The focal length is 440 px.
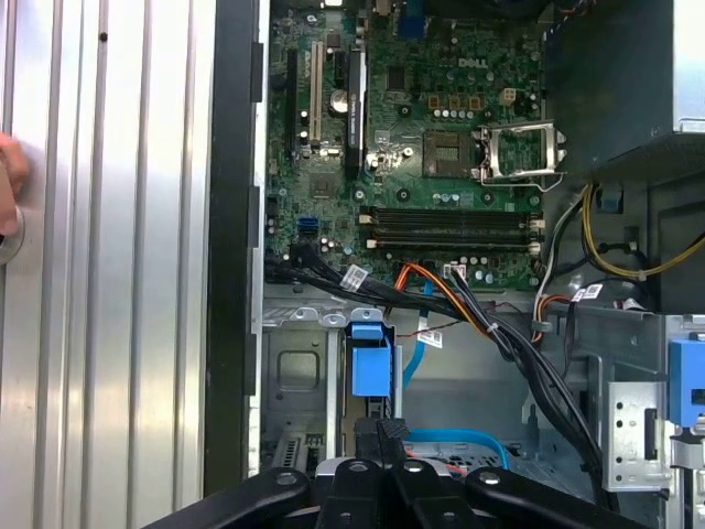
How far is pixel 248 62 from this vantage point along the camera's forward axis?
222 millimetres

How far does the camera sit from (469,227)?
378mm

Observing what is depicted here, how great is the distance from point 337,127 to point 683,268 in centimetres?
31.1

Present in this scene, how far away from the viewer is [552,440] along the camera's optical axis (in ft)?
1.204

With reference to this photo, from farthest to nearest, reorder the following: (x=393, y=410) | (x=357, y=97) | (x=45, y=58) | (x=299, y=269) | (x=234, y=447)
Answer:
(x=45, y=58) > (x=299, y=269) > (x=357, y=97) > (x=393, y=410) > (x=234, y=447)

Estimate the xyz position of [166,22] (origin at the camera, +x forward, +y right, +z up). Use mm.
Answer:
(399, -170, 230)

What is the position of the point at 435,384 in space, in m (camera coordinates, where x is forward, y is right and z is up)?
(0.400, 0.078, -0.103)

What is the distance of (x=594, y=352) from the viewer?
307mm

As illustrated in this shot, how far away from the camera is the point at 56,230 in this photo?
1.264 feet

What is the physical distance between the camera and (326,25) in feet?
1.258

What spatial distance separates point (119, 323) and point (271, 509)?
0.341m

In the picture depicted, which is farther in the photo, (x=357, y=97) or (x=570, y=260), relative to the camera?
(x=570, y=260)

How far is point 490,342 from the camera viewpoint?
40.5 cm

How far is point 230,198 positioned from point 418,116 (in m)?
0.228

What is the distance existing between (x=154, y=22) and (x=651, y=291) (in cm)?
51.4

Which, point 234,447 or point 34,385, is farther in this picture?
point 34,385

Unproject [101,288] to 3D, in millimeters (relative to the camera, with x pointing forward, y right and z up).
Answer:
(386, -222, -15)

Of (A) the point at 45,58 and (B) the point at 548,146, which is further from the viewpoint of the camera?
(A) the point at 45,58

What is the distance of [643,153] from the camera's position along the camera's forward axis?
0.954 feet

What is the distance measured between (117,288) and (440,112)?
327mm

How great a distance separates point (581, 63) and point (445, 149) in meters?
0.122

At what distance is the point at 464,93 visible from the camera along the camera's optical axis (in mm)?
388

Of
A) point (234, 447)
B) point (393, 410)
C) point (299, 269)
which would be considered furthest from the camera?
point (299, 269)
